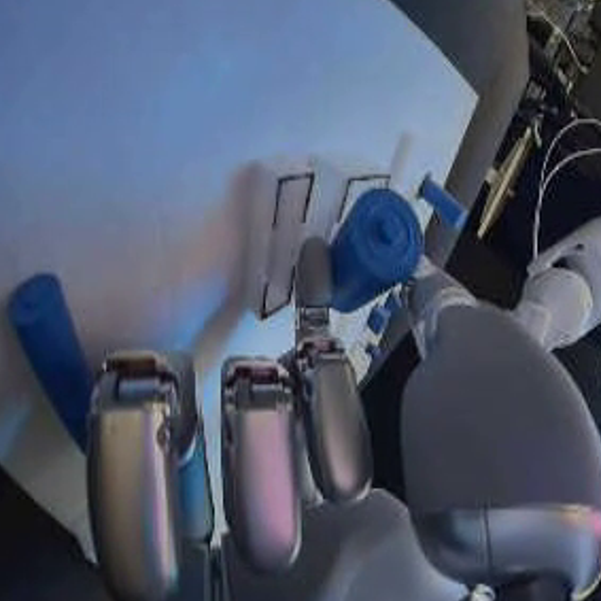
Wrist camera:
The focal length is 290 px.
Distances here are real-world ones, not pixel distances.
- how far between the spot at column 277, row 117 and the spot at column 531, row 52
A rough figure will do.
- 714 millimeters
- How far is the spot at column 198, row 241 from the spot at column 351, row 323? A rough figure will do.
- 189 millimeters
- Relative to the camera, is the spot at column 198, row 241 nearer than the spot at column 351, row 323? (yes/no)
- yes
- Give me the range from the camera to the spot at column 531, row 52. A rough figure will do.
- 409 millimeters
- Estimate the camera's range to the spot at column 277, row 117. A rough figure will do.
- 101 millimeters
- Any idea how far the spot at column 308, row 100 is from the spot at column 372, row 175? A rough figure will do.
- 44 millimeters
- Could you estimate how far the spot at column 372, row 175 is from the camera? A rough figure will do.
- 133 millimeters
